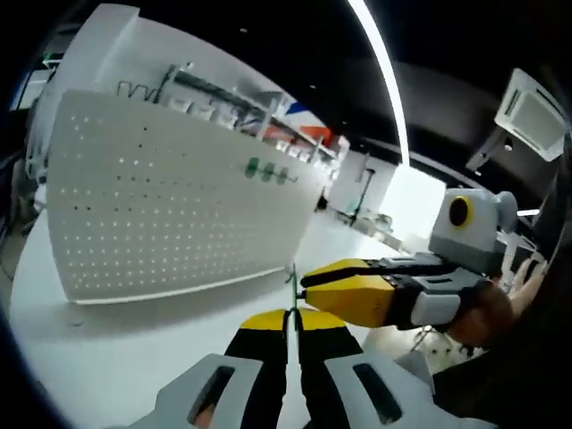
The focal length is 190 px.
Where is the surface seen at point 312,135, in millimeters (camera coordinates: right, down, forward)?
(621, -1874, 4227)

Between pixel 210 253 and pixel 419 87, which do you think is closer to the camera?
pixel 210 253

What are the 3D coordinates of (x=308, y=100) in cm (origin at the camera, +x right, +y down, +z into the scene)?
(44.9, -238.1, 345.9)

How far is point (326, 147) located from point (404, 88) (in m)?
2.814

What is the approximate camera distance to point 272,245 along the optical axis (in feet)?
1.853

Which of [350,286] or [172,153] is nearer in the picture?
[350,286]

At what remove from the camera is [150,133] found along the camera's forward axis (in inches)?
8.30

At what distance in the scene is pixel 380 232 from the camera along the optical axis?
3.105 meters

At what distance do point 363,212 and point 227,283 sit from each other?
12.910 ft

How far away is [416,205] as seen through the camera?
4.365m

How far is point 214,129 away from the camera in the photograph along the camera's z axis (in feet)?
0.946

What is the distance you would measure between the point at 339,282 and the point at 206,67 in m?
3.059

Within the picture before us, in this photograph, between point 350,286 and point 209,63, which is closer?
point 350,286

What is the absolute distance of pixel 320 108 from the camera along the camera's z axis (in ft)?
11.934

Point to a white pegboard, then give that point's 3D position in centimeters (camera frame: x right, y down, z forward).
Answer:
(169, 210), at (-20.3, -0.7, 29.0)

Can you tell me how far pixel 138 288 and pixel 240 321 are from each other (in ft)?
0.772

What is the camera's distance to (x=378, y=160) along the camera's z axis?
504.2 cm

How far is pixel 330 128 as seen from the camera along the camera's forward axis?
457.7cm

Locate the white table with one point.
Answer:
(106, 359)
